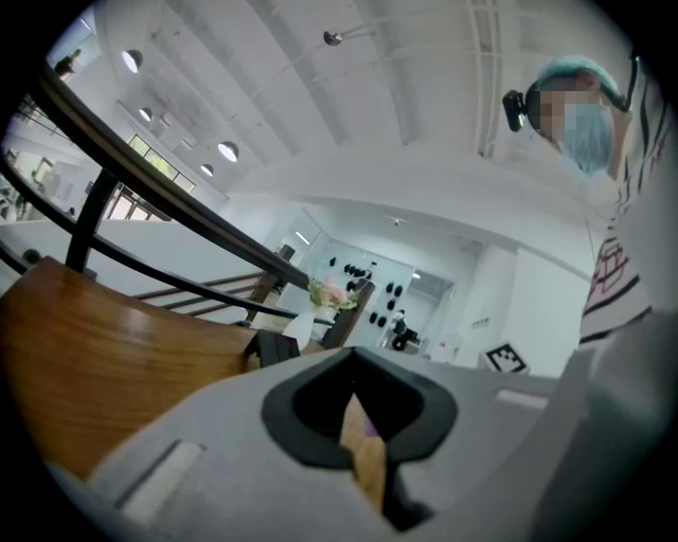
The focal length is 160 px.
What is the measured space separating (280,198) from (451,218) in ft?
11.20

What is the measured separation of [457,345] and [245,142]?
22.289 ft

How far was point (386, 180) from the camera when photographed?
209.4 cm

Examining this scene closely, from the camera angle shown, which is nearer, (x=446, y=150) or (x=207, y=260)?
(x=207, y=260)

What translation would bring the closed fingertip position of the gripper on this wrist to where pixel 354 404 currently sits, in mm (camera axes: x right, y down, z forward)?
(19, 420, 353)

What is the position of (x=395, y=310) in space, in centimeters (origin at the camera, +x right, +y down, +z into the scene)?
(109.6, 90.6, 343.4)

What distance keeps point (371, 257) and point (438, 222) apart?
2.50 metres

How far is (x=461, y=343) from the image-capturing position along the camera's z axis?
2073mm

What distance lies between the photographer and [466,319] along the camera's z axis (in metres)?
2.39

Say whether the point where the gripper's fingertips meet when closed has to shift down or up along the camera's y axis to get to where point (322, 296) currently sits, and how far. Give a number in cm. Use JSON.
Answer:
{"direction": "down", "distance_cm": 4.8}

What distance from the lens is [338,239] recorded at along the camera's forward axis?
4579 mm

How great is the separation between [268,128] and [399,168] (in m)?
3.53

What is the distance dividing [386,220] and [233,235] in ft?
13.00

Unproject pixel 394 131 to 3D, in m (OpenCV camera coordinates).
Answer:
(0.873, -2.531, 2.313)

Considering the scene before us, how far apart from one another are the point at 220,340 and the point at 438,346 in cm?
310.3

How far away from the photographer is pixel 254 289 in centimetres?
225.5

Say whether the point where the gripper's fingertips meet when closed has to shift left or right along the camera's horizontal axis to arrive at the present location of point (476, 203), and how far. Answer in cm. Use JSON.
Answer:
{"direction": "right", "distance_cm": 147.6}

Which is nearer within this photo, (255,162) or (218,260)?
(218,260)

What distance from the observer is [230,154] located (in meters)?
2.62

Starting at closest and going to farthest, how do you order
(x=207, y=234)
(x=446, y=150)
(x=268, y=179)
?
1. (x=207, y=234)
2. (x=446, y=150)
3. (x=268, y=179)

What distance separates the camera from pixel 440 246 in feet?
11.72

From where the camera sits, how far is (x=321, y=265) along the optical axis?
454.7cm

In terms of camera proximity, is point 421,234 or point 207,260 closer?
point 207,260

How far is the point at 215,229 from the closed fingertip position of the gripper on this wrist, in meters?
0.54

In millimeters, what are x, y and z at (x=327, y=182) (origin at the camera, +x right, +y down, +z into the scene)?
(-330, -1549, 2603)

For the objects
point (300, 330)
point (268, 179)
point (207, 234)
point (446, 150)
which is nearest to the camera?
point (207, 234)

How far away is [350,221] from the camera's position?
4.63 meters
